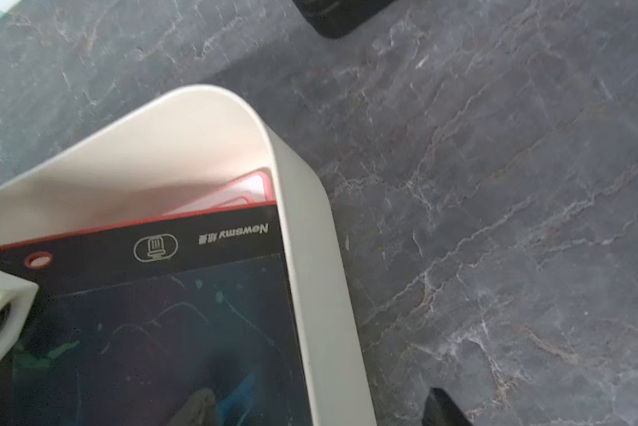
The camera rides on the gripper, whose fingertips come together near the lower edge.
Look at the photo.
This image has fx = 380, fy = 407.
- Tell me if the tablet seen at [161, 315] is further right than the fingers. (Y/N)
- N
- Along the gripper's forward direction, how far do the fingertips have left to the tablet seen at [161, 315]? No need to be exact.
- roughly 3 in
